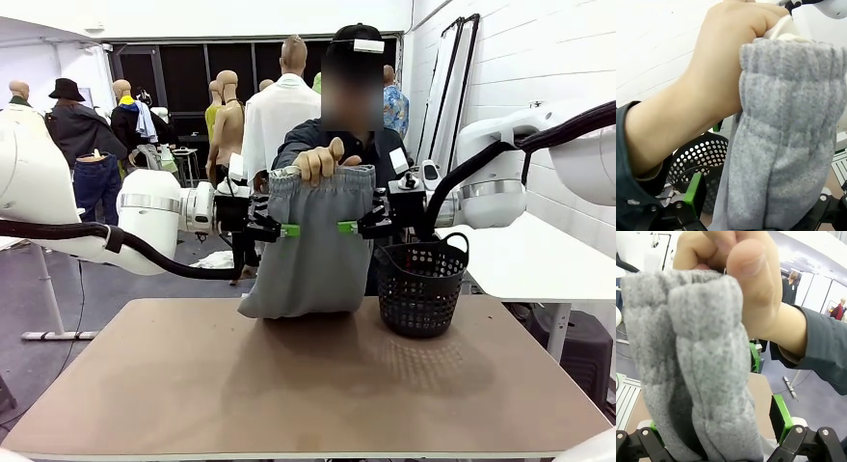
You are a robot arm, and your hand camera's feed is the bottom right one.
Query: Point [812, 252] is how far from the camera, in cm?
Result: ~359 cm
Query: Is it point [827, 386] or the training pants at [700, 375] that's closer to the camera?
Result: the training pants at [700, 375]
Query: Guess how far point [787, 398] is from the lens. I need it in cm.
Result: ~227 cm
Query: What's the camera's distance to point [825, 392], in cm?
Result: ~265 cm
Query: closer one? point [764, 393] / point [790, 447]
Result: point [790, 447]
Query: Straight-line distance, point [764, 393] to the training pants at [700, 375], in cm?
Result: ~80 cm
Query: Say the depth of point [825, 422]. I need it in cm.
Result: ~198 cm
